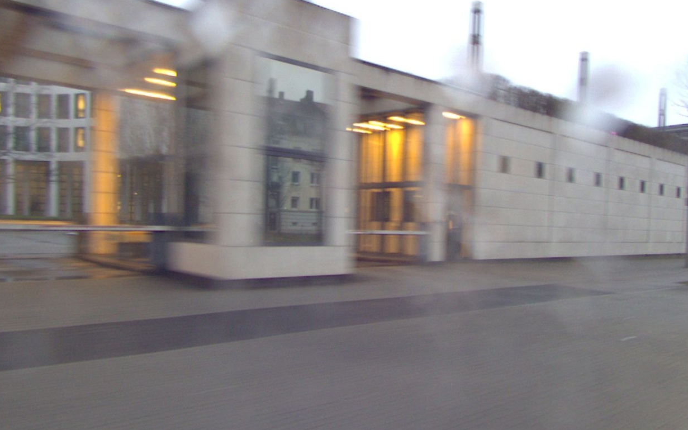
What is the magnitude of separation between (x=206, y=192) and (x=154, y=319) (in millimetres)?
3762

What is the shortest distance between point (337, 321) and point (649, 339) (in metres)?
4.17

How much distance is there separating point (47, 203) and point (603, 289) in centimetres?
7174

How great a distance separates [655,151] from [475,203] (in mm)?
14742

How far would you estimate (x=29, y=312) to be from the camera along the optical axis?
7.15 m

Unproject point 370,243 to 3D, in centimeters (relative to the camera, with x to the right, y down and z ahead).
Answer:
(112, 116, 2326)

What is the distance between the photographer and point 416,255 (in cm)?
1766

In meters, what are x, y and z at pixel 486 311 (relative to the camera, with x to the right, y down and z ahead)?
(2.27, 1.47, 8.77)

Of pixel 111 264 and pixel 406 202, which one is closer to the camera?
pixel 111 264

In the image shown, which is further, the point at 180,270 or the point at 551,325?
the point at 180,270

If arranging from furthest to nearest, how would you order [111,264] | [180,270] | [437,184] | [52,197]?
[52,197] → [437,184] → [111,264] → [180,270]

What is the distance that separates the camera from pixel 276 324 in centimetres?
713

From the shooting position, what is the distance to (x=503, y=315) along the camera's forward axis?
8.64m

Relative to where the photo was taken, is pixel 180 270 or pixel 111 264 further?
pixel 111 264

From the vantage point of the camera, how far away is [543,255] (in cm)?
2158

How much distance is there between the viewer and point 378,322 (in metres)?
7.51

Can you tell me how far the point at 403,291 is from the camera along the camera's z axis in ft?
35.5

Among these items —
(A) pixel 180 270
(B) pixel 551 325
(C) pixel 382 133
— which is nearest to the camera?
(B) pixel 551 325

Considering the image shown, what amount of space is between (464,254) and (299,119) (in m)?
10.1

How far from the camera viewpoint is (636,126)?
2782 cm

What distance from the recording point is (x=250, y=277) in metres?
10.6

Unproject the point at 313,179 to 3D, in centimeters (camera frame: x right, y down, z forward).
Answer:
(-63, -71, 1164)

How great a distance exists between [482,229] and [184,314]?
13536 millimetres
